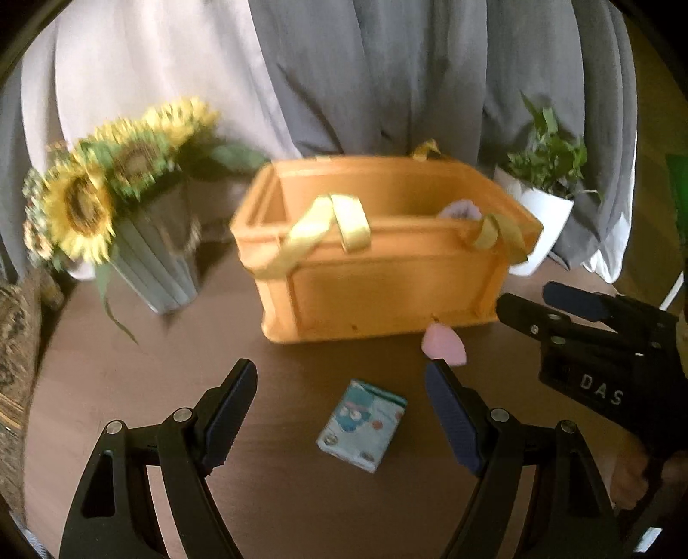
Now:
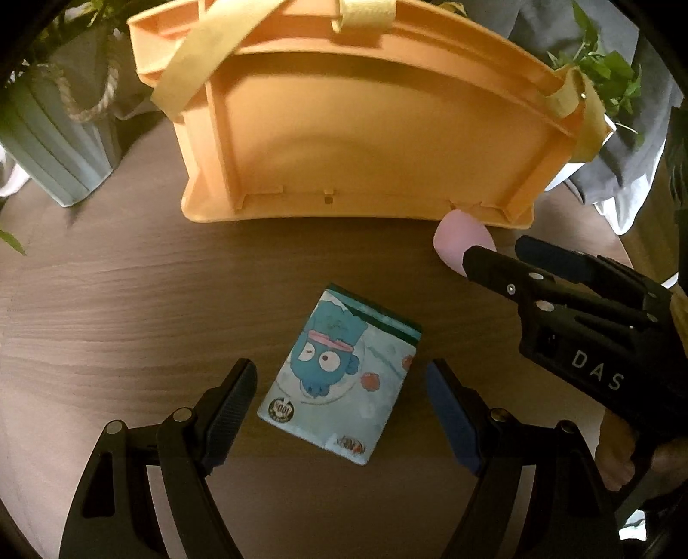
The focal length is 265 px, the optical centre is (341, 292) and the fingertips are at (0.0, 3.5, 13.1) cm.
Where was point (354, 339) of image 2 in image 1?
[368, 404]
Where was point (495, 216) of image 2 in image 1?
[469, 316]
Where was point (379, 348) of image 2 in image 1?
[382, 408]
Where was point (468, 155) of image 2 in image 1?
[438, 287]
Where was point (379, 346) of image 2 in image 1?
[382, 407]
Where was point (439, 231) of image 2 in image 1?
[423, 339]
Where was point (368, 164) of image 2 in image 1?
[376, 306]
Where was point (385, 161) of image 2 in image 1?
[386, 302]
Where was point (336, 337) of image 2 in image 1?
[359, 403]
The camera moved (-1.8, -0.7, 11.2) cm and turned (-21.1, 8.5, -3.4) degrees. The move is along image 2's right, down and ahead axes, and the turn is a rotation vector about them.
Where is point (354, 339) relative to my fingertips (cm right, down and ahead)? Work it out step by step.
In image 1: (368, 404)
Lens distortion: too large to triangulate
Depth ≈ 11.3 cm
Right of the camera = (x - centre x) × depth / focal length = (354 - 341) × 11.3 / 265 = 0.6 cm
Down from the camera = (y - centre y) × depth / focal length = (339 - 292) × 11.3 / 265 = 2.0 cm
Offset = (right, down, depth) - fingertips = (0.6, 2.0, 11.3) - (0.0, 3.5, 13.1) = (0.6, -1.5, -1.8) cm
Between the fingers? no
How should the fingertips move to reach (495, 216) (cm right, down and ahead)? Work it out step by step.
In image 1: (469, 316)
Lens distortion: too large to triangulate
Depth ≈ 18.3 cm
Right of the camera ≈ 12.6 cm
Down from the camera ≈ -6.2 cm
Offset = (right, down, depth) - fingertips = (12.6, -6.2, 18.3) - (0.0, 3.5, 13.1) = (12.6, -9.7, 5.2) cm
Between the fingers? no
